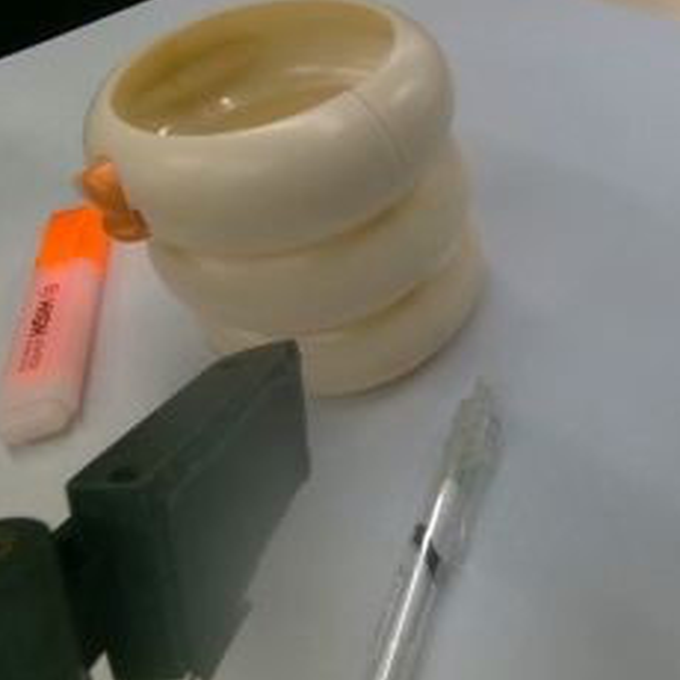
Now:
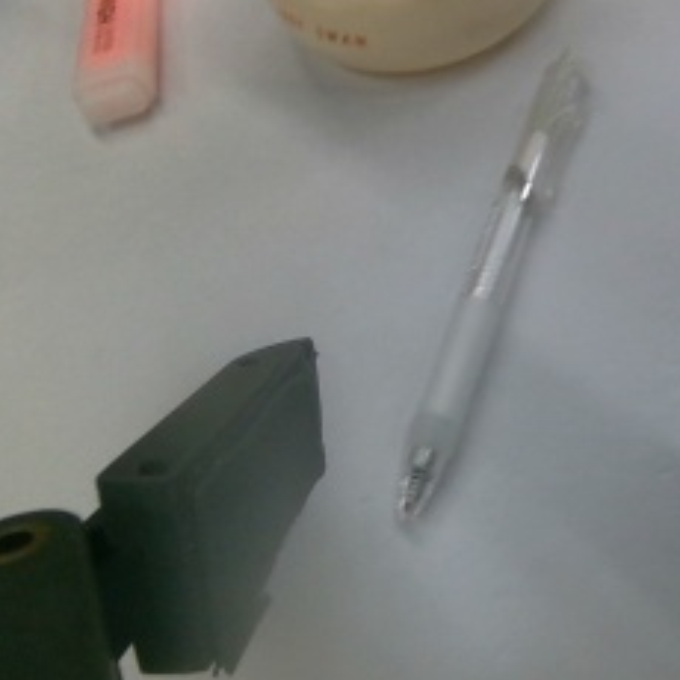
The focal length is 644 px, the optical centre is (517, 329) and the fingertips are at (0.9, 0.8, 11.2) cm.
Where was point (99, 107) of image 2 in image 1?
[15, 430]
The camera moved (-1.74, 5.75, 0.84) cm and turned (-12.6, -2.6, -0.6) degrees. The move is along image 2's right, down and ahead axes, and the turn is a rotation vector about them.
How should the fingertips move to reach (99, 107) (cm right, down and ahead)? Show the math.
Same point in image 1: (15, 430)
Lens distortion: small
Without the rotation = (15, 430) rotated by (12.6, 2.6, 0.6) degrees = (64, 282)
Shift in y = 282 - 107 = 175 px
Pixels from centre = 282 - 329 = -47 px
Depth = (focal length * move down - pixels from centre * move ahead) / shift = (644 * 5.75 - (-47) * 0.84) / 175 = (3703 - (-39.48)) / 175 = 3742.48 / 175 = 21.4 cm
Right of the camera ~ -14.1 cm
Down from the camera ~ -7.5 cm
From the fingertips = (right, down, depth) - fingertips = (-14.1, -7.5, 21.4) - (0.9, 0.8, 11.2) = (-15.0, -8.3, 10.2) cm
Would the fingertips close on that exact spot? no
